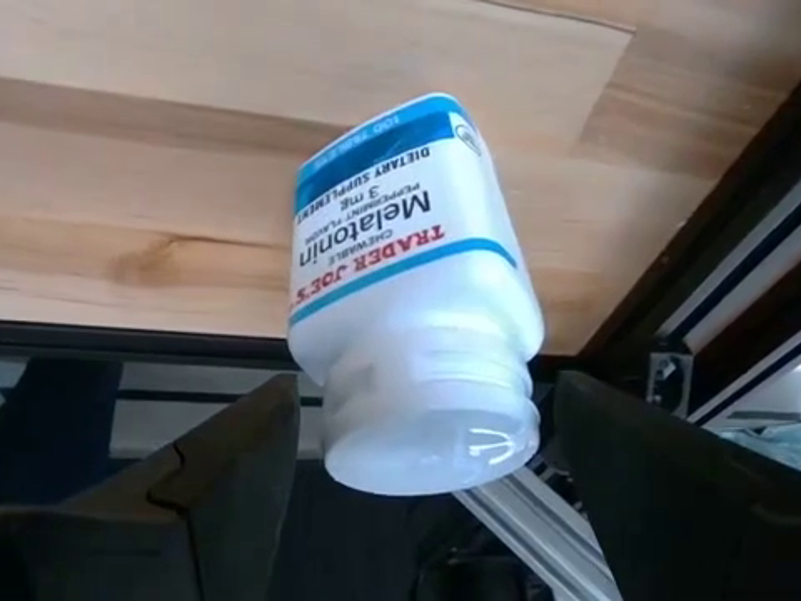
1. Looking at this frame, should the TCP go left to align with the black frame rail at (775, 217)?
No.
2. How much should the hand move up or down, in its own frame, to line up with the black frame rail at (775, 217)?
2.5 cm up.
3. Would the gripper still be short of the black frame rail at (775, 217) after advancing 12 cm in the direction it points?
No.
